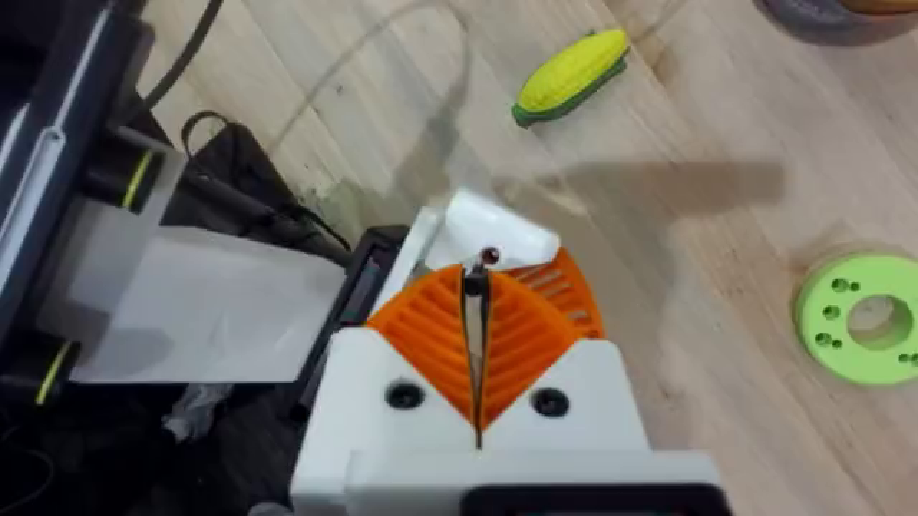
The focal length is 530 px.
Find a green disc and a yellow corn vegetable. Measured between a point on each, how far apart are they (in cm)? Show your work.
Green disc: at (858, 338), depth ≈ 35.7 cm
Yellow corn vegetable: at (588, 63), depth ≈ 35.2 cm
Difference in the image plane ≈ 26.2 cm
Depth difference = 35.7 - 35.2 = 0.5 cm
Distance = √(difference in the image plane² + depth difference²) = √(26.2² + 0.5²) = 26.2 cm
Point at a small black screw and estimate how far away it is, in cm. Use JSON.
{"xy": [550, 400], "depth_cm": 13.0}
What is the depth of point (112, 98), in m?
0.132
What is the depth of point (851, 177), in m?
0.352
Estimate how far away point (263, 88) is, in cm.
43.7
